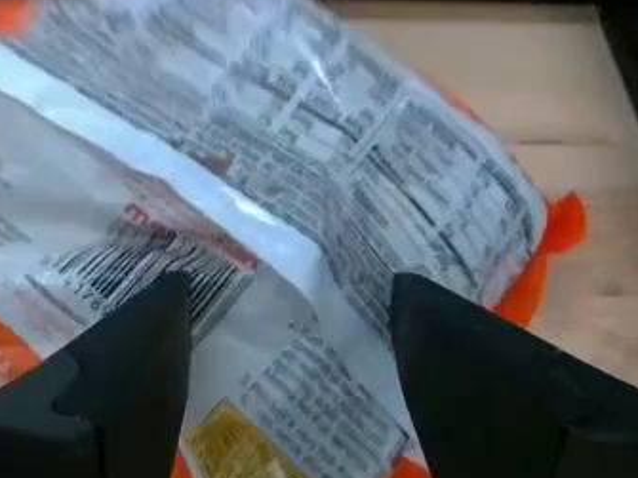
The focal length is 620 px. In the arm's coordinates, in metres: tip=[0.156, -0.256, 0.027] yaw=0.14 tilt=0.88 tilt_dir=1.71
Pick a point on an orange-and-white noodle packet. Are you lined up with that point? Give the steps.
Orange-and-white noodle packet: pixel (210, 210)
Going straight down, the gripper lands at: (292, 313)
Gap right in the picture ≈ -0.015 m
Gap up in the picture ≈ 0.017 m
Picture right, in the arm's axes = (cos(yaw), sin(yaw)) = (cos(0.14), sin(0.14)) = (0.990, 0.140)
Picture up, in the arm's axes = (-sin(yaw), cos(yaw)) = (-0.140, 0.990)
Move = gap right · picture right + gap up · picture up = -0.015 · (0.990, 0.140) + 0.017 · (-0.140, 0.990) = (-0.017, 0.015) m
New position = tip + move = (0.156, -0.256) + (-0.017, 0.015) = (0.139, -0.241) m
Distance to move = √((-0.017)² + 0.015²) = 0.023 m
Lined up (within 0.02 m)? 0.023 ≥ 0.02, so no
